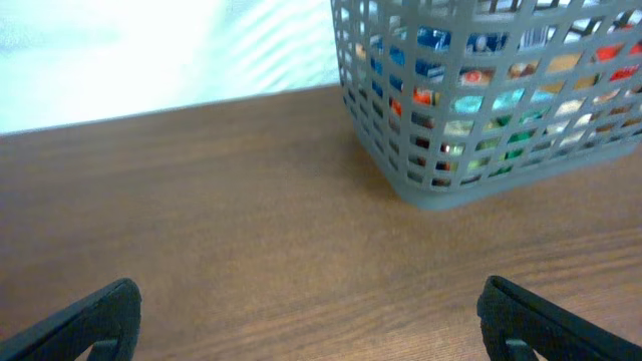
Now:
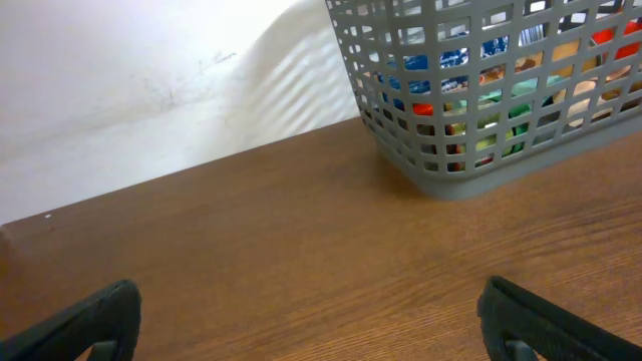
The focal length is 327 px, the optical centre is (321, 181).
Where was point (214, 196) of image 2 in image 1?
[161, 157]
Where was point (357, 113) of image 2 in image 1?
[335, 82]
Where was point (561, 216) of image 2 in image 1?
[529, 245]
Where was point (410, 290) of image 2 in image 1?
[375, 312]
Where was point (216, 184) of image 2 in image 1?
[165, 142]
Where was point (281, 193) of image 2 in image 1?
[241, 167]
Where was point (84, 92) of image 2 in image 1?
out of view
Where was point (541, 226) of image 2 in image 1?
[509, 254]
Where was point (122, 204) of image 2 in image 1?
[44, 149]
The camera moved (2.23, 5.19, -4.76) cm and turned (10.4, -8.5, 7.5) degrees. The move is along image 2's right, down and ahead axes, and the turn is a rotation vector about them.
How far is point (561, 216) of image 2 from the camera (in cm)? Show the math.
Same point in image 1: (529, 245)
Lens distortion: small
With the camera's turn undone = (529, 245) rotated by (-10.4, 8.5, -7.5) degrees = (631, 285)
Shift in x = 631 − 561 = 70 px
Pixels from centre = 631 − 321 = 310 px
Depth = (focal length × move right − pixels from centre × move ahead) ÷ shift = (327 × 2.23 − 310 × (-4.76)) ÷ 70 = (729.21 − (-1475.6)) ÷ 70 = 2204.81 ÷ 70 = 31.5 cm
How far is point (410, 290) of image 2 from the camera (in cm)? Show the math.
Same point in image 1: (375, 312)
Lens distortion: small
With the camera's turn undone = (375, 312) rotated by (-10.4, 8.5, -7.5) degrees = (458, 382)
Shift in y = 382 − 290 = 92 px
Pixels from centre = 382 − 181 = 201 px
Depth = (focal length × move down − pixels from centre × move ahead) ÷ shift = (327 × 5.19 − 201 × (-4.76)) ÷ 92 = (1697.13 − (-956.76)) ÷ 92 = 2653.89 ÷ 92 = 28.8 cm
